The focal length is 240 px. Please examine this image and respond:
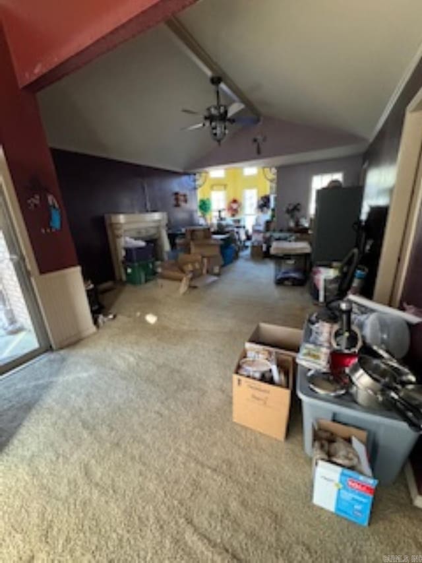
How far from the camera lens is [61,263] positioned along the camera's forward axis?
241 cm

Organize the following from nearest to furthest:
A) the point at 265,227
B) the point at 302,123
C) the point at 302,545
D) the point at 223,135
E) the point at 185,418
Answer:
1. the point at 302,545
2. the point at 185,418
3. the point at 223,135
4. the point at 302,123
5. the point at 265,227

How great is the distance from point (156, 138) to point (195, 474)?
214 inches

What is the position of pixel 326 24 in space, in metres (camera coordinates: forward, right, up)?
(1.80, 0.88, 1.96)

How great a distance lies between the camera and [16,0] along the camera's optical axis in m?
1.64

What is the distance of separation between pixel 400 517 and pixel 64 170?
5150 millimetres

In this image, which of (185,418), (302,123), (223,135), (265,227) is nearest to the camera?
(185,418)

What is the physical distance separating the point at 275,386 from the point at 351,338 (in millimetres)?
472

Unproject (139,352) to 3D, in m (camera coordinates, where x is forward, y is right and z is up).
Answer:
(2.32, -0.71, -0.70)

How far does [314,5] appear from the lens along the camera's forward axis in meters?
1.66

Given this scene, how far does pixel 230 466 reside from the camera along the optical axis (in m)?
1.26

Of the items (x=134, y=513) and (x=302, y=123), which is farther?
(x=302, y=123)

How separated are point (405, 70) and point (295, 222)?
15.1 ft

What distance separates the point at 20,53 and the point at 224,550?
337 centimetres

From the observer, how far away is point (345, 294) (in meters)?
2.61

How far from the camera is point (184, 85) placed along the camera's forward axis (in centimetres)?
371

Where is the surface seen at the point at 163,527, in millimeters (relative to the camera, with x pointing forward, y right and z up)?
(1032, -207, -1079)

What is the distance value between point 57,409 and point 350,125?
17.1 feet

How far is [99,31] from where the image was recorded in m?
1.33

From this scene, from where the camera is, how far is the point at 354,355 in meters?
1.19

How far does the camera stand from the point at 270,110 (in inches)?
185

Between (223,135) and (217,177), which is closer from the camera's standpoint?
(223,135)

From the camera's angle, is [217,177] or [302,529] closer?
[302,529]
